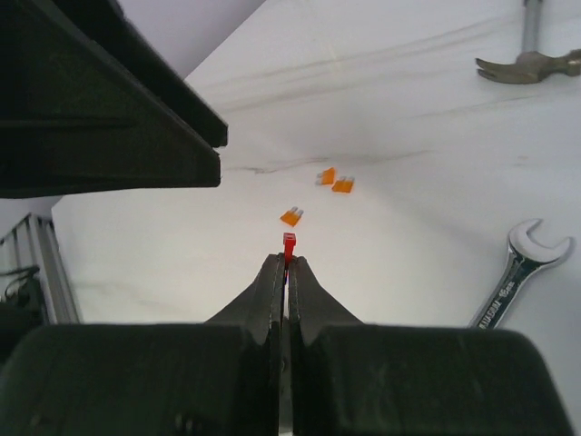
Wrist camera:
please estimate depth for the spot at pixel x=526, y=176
10.4 inches
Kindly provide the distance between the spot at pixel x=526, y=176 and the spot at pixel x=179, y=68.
26.6 inches
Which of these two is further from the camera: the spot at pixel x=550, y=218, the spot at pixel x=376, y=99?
The spot at pixel x=376, y=99
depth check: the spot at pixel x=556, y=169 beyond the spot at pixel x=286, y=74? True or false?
False
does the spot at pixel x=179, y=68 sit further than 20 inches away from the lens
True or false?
True
